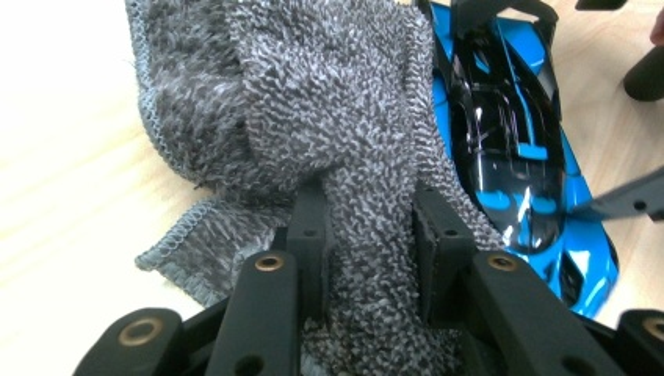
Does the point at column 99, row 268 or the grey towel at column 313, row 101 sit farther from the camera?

The point at column 99, row 268

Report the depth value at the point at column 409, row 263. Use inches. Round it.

~3 inches

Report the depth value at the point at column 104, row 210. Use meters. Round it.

~0.11 meters

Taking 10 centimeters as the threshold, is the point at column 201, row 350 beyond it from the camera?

No

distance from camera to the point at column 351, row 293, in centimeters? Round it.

~8 centimeters

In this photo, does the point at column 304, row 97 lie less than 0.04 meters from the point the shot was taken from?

No

